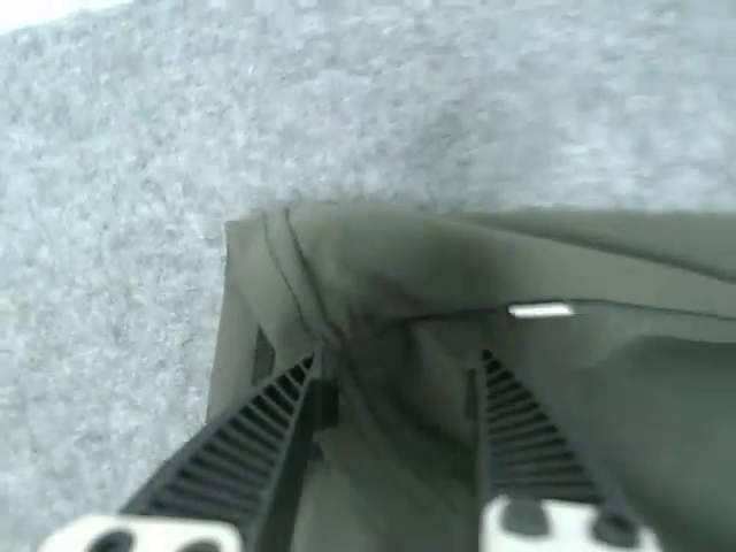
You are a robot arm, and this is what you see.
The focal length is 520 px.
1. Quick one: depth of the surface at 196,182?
Roughly 0.178 meters from the viewpoint.
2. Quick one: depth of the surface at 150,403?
Roughly 0.157 meters from the viewpoint.
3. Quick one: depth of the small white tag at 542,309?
Roughly 0.152 meters from the viewpoint.
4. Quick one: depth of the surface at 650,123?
Roughly 0.180 meters from the viewpoint.
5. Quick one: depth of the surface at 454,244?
Roughly 0.155 meters from the viewpoint.
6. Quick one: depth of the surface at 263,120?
Roughly 0.184 meters from the viewpoint.
